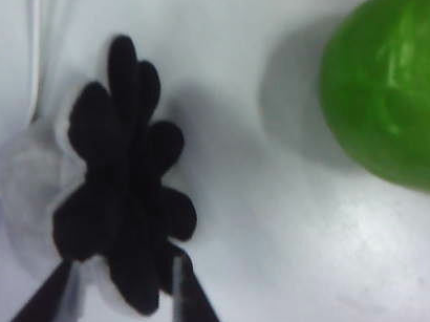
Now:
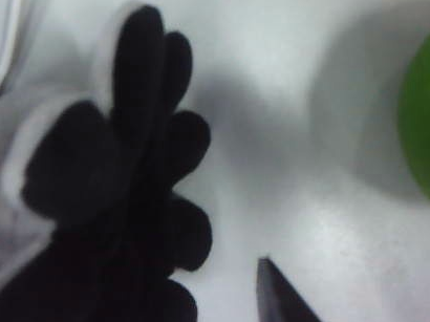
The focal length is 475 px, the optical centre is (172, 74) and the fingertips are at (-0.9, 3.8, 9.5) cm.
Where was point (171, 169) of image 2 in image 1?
[158, 163]
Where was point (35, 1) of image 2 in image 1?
[49, 54]
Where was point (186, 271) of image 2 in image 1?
[179, 240]
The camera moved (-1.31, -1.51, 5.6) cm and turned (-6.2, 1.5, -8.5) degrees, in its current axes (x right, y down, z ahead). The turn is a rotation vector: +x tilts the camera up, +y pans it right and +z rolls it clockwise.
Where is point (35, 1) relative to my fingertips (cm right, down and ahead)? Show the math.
Same point in image 1: (49, 54)
Lens distortion: small, but the shift is too small to rely on once the turn is undone
Depth by eye ≈ 14.6 cm
Right of the camera = (x - centre x) * depth / focal length = (35 - 172) * 14.6 / 475 = -4.2 cm
Down from the camera = (y - centre y) * depth / focal length = (1 - 74) * 14.6 / 475 = -2.2 cm
From the fingertips = (right, down, depth) - fingertips = (-4.2, -2.2, 14.6) - (-0.9, 3.8, 9.5) = (-3.3, -6.0, 5.1) cm
Between the fingers? no
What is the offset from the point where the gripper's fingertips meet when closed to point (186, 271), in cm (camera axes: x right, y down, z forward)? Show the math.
Same point in image 1: (179, 240)
Lens distortion: small
Corrected for the turn = (179, 240) rotated by (6.2, -1.5, 8.5) degrees = (146, 183)
Disparity in y = 183 - 271 = -88 px
Pixels from centre = 183 - 74 = 109 px
Depth = (focal length * move down - pixels from centre * move ahead) / disparity = (475 * (-1.51) - 109 * 5.6) / (-88) = (-717.25 - 610.4) / (-88) = -1327.65 / (-88) = 15.1 cm
Right of the camera = (x - centre x) * depth / focal length = (186 - 172) * 15.1 / 475 = 0.4 cm
Down from the camera = (y - centre y) * depth / focal length = (271 - 74) * 15.1 / 475 = 6.3 cm
From the fingertips = (right, down, depth) - fingertips = (0.4, 6.3, 15.1) - (-0.9, 3.8, 9.5) = (1.3, 2.5, 5.6) cm
Between the fingers? no
